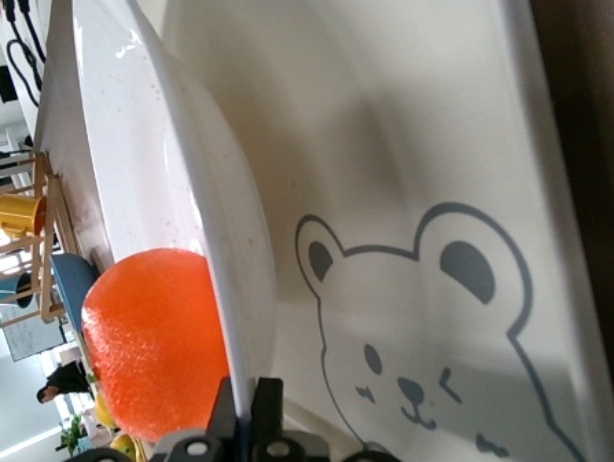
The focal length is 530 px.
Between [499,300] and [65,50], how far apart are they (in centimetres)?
53.2

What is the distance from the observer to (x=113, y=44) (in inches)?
9.16

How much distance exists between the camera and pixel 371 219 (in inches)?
6.30

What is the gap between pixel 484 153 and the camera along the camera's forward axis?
0.383ft

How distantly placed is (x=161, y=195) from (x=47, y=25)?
43.6 centimetres

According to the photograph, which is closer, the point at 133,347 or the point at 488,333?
the point at 488,333

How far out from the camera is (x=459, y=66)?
0.115m

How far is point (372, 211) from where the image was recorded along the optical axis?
158 millimetres

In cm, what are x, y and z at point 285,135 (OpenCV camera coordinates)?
(-0.8, -3.4, 19.0)

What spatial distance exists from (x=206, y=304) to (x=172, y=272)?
0.018 metres

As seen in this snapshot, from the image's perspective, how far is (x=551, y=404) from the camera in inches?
4.79

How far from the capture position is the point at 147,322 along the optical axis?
0.175m

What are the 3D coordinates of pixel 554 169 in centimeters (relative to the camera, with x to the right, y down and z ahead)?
(4.8, -1.2, 10.4)

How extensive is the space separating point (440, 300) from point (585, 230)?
0.047m

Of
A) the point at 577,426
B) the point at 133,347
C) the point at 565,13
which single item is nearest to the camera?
the point at 565,13

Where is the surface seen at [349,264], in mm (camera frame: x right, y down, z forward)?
(14, 11, 179)

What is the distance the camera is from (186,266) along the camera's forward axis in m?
0.192

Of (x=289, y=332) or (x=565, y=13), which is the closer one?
(x=565, y=13)

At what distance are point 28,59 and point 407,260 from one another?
850mm

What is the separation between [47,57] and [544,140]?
67.0 cm

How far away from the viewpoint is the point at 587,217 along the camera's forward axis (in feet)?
0.343

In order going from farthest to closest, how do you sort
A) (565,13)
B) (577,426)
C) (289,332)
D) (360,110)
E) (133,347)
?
(289,332)
(133,347)
(360,110)
(577,426)
(565,13)

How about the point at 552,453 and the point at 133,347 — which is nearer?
the point at 552,453
